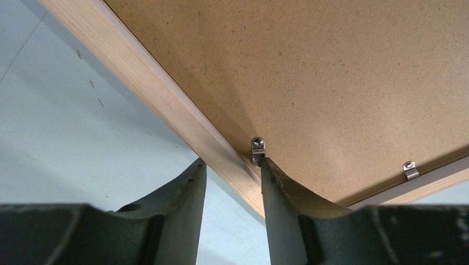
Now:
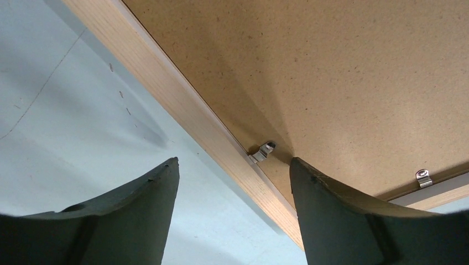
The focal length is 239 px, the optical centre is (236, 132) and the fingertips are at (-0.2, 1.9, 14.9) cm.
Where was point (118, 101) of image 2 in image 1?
[89, 91]
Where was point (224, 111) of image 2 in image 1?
[210, 108]
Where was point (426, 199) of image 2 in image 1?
[413, 190]
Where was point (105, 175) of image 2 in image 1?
[79, 172]
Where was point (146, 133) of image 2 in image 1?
[121, 126]
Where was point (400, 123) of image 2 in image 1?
[385, 115]
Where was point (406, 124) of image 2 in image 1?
[392, 116]
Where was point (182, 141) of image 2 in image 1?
[160, 135]
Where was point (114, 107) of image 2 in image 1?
[87, 98]
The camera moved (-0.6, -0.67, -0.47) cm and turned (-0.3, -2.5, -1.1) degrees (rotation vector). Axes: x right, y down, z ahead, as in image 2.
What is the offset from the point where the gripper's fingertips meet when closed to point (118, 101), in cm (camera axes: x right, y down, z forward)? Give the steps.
Same point in image 1: (89, 91)
Lens distortion: small
Without the rotation = (89, 91) rotated by (0.3, 2.5, 1.1) degrees = (104, 88)
Shift in x = 104 − 118 = -14 px
Pixels from centre = 104 − 236 = -132 px
Depth = (focal length × move right − pixels from centre × move ahead) / shift = (239 × (-0.6) − (-132) × (-0.47)) / (-14) = (-143.4 − 62.04) / (-14) = -205.44 / (-14) = 14.7 cm
Right of the camera = (x − centre x) × depth / focal length = (118 − 236) × 14.7 / 239 = -7.3 cm
Down from the camera = (y − centre y) × depth / focal length = (101 − 132) × 14.7 / 239 = -1.9 cm
From the fingertips = (right, down, depth) − fingertips = (-7.3, -1.9, 14.7) − (-0.2, 1.9, 14.9) = (-7.1, -3.8, -0.2) cm
Is that point where the fingertips would close? no
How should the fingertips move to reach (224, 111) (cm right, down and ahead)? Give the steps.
Same point in image 1: (210, 108)
Lens distortion: small
Without the rotation = (210, 108) rotated by (0.3, 2.5, 1.1) degrees = (221, 106)
Shift in y = 106 − 111 = -5 px, too small to triangulate
Depth ≈ 13.5 cm
Right of the camera = (x − centre x) × depth / focal length = (224 − 236) × 13.5 / 239 = -0.7 cm
Down from the camera = (y − centre y) × depth / focal length = (111 − 132) × 13.5 / 239 = -1.2 cm
From the fingertips = (right, down, depth) − fingertips = (-0.7, -1.2, 13.5) − (-0.2, 1.9, 14.9) = (-0.5, -3.1, -1.4) cm
Is that point where the fingertips would close? no
